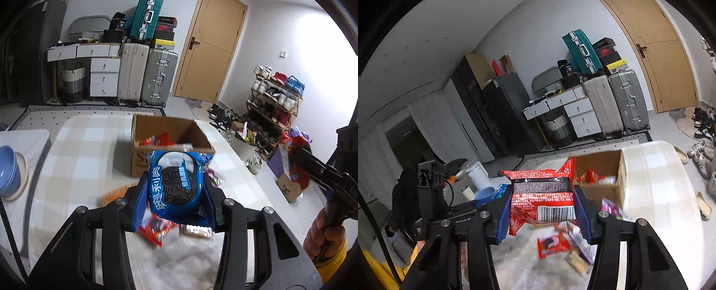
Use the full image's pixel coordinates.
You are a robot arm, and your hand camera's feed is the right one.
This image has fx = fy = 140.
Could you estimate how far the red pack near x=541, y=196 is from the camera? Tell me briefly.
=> Somewhere near 0.11 m.
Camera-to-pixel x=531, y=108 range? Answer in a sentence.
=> The depth is 2.09 m.
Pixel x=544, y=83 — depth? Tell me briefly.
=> Somewhere near 2.15 m.
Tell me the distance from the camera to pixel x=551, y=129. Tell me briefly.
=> Maybe 2.15 m.
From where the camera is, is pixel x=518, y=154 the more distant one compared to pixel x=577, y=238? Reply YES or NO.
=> YES
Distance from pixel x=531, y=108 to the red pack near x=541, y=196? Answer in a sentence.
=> They're about 2.13 m apart.
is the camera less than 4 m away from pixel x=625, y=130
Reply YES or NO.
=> YES
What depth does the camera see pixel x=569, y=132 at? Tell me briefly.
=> Maybe 2.14 m.
